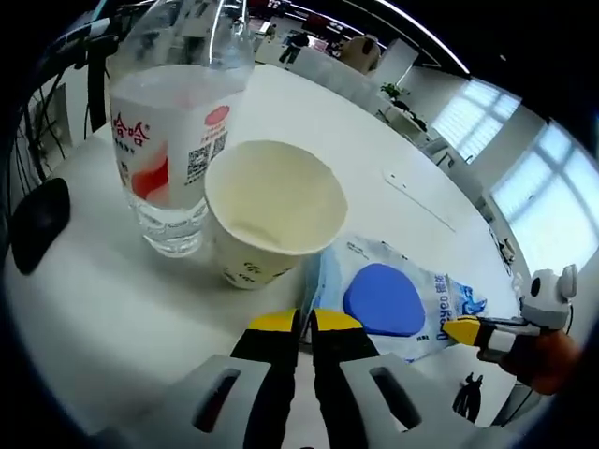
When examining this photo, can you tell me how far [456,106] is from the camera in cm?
254.3

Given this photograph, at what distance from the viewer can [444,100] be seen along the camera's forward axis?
2.866 m

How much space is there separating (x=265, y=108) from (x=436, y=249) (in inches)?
15.84

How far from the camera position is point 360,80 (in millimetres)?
758

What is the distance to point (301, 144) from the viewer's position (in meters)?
0.284

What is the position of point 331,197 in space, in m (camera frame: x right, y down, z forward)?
(0.014, -0.013, 0.103)

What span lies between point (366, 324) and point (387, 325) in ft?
0.081

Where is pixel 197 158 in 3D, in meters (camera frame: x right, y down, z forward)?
(-0.041, -0.024, 0.064)

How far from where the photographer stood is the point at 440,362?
15.4 cm

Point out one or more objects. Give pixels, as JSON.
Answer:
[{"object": "paper cup", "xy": [272, 210]}]

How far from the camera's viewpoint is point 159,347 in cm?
7.6

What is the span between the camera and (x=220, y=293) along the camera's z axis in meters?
0.118

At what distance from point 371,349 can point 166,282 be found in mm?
126

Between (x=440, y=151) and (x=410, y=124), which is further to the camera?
(x=410, y=124)

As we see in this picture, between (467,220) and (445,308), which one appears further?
(467,220)

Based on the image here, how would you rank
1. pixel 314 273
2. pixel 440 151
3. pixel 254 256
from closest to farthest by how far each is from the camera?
pixel 254 256 < pixel 314 273 < pixel 440 151

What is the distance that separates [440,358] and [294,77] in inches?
35.34

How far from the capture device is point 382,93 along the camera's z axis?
2691 mm
